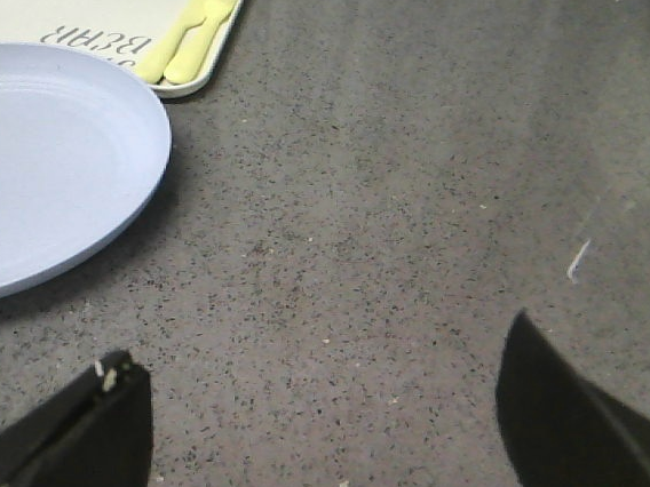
Find which of the point at <589, 434> and the point at <410, 320> lies farther from the camera. Tell me briefly.
The point at <410, 320>, by depth.
Need to know how much deeper the point at <74, 285> is than the point at <226, 482>. Tell me briefly.
Around 2.3 inches deeper.
Camera distance of the point at <90, 207>? Tell me briefly.
About 13.2 inches from the camera.
The point at <38, 285> vs the point at <151, 48>, which is nearer the lens? Tell me briefly.
Closer: the point at <38, 285>
How far is the point at <90, 207> away from the point at <410, 320>? Answer in a sentence.
It's about 7.8 inches.
